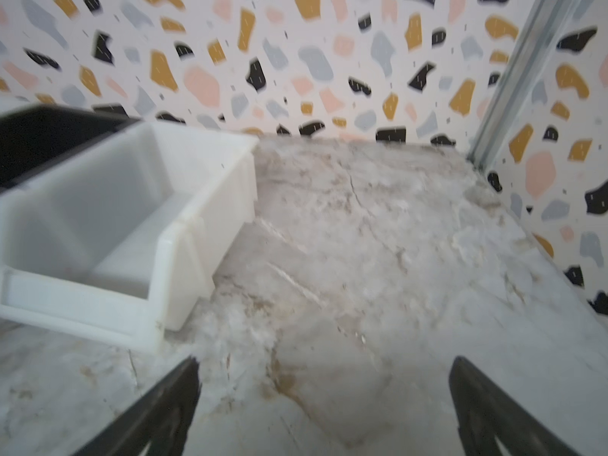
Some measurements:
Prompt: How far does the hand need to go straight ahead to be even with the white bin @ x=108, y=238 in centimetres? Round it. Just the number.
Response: 13

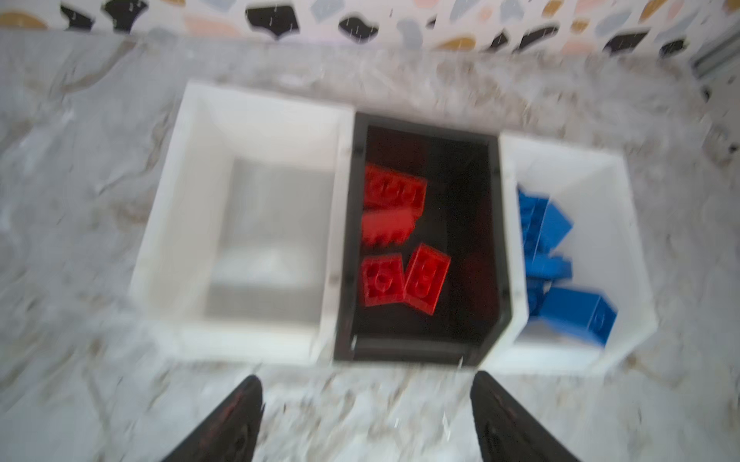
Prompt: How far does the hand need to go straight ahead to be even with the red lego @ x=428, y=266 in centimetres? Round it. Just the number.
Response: 14

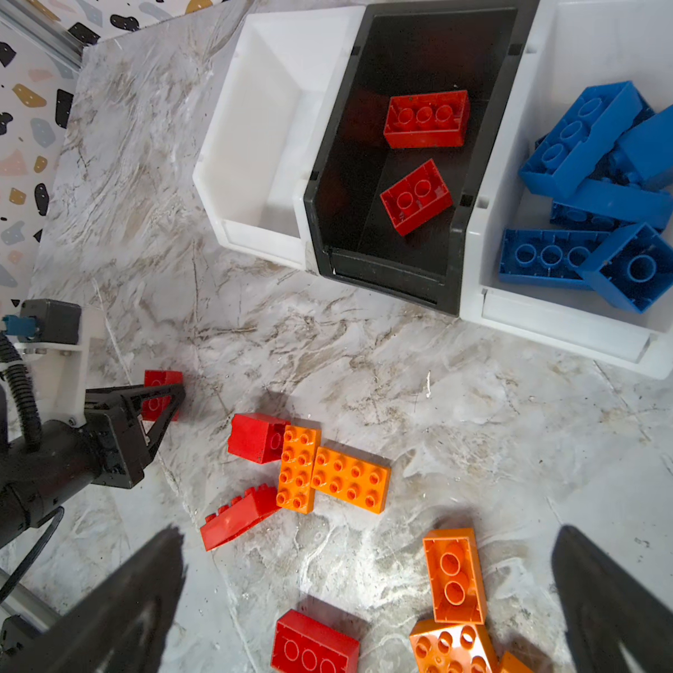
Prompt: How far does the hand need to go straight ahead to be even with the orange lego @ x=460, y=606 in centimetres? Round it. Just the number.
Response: 8

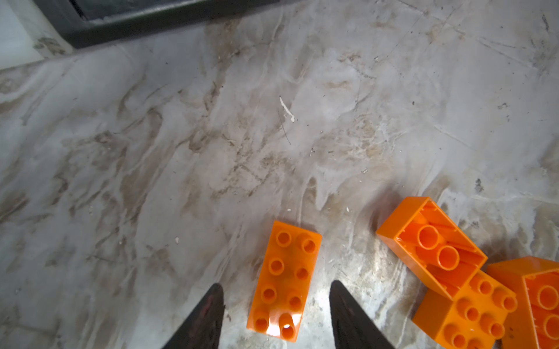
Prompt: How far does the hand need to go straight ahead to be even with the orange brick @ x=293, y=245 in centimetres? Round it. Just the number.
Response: 3

